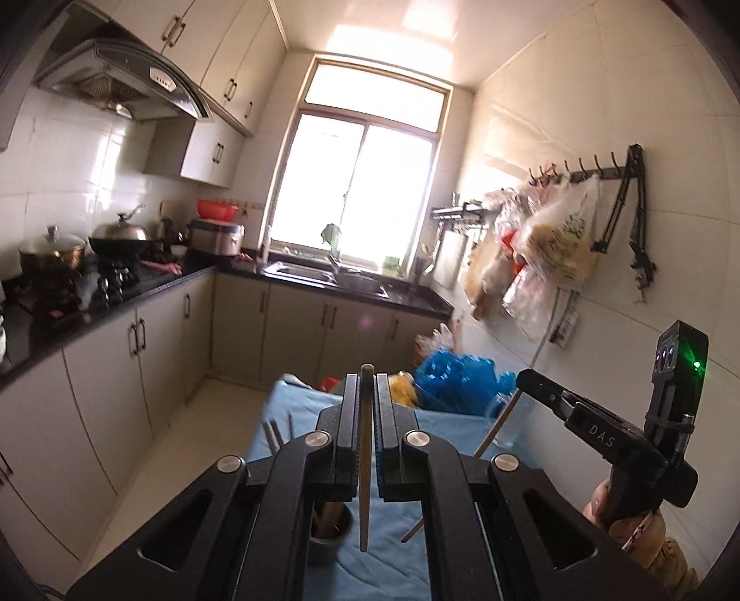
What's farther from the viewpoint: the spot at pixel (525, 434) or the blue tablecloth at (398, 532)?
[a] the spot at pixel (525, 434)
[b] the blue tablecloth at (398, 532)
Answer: a
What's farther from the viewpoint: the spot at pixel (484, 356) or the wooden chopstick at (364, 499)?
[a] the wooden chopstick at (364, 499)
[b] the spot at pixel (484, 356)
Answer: b
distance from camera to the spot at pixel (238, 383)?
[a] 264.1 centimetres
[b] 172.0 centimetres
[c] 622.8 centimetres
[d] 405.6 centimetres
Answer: b
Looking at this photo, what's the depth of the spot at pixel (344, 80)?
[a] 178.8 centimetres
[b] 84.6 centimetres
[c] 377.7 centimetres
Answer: a
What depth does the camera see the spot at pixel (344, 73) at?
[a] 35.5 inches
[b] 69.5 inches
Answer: b
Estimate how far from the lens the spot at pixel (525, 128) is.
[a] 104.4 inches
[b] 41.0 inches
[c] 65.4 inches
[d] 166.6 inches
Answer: b
